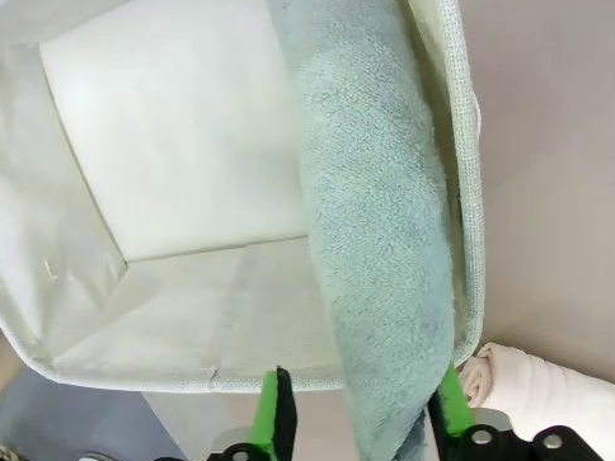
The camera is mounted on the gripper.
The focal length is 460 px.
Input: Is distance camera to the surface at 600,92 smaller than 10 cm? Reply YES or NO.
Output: NO
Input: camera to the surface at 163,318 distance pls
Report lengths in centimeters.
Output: 28.7 cm
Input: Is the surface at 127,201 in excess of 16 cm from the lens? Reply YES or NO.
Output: YES
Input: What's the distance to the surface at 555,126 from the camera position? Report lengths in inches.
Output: 10.6 in
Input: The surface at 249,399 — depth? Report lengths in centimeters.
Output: 45.1 cm
